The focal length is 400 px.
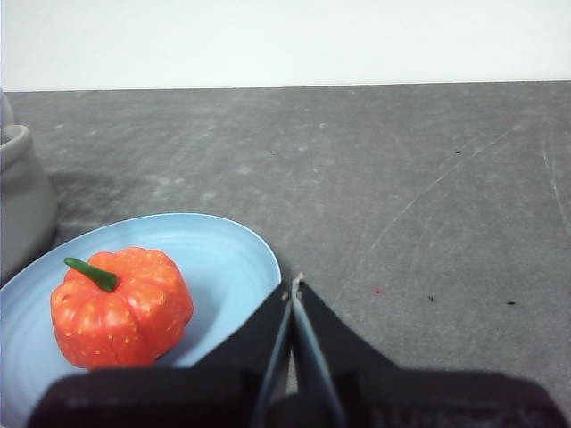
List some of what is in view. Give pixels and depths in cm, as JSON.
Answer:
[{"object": "plate", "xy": [223, 250], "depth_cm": 33.4}, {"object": "pumpkin", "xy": [120, 307], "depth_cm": 22.3}]

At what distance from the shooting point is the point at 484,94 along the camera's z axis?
631mm

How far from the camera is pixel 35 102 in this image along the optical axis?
2.483 ft

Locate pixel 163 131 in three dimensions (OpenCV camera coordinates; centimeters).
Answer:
(-19.0, -12.0, 59.3)

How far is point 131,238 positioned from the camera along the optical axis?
1.138ft

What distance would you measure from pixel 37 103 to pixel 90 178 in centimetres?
39.6

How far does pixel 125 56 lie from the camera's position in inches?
30.14

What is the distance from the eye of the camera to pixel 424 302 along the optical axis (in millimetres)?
282

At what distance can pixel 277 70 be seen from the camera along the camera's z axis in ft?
2.420

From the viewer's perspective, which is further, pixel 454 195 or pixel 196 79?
pixel 196 79

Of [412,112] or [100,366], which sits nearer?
[100,366]

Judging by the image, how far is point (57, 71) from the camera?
0.802m

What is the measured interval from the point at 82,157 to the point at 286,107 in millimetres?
306

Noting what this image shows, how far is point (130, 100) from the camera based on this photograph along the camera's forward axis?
2.394ft

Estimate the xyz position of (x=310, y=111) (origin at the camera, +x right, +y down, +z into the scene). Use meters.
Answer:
(0.028, -0.159, 0.626)

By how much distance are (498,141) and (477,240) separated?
20.9 cm

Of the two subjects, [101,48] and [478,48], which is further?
[101,48]

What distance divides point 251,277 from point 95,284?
0.359ft
